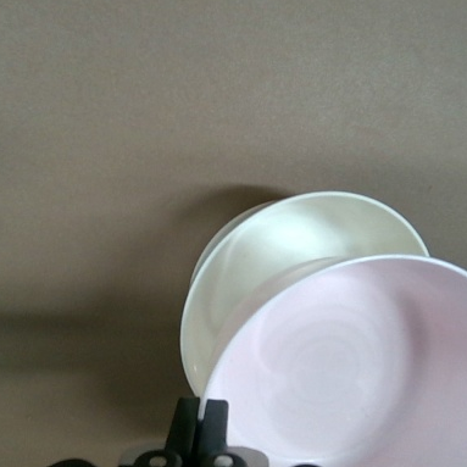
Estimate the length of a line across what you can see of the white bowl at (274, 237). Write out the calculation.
Real span: about 11.3 cm
Opposite edges: (181, 329), (383, 203)
Span in pixels = sqrt((383 - 181)^2 + (329 - 203)^2) = 238 px
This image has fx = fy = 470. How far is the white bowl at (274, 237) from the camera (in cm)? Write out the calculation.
Depth = focal length * real span / span in pixels = 470 * 11.3 / 238 = 22.3 cm
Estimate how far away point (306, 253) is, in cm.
22.4
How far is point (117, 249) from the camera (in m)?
0.213
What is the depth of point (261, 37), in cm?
20.2
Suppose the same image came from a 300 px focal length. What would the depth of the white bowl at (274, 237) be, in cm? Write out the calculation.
Depth = focal length * real span / span in pixels = 300 * 11.3 / 238 = 14.2 cm
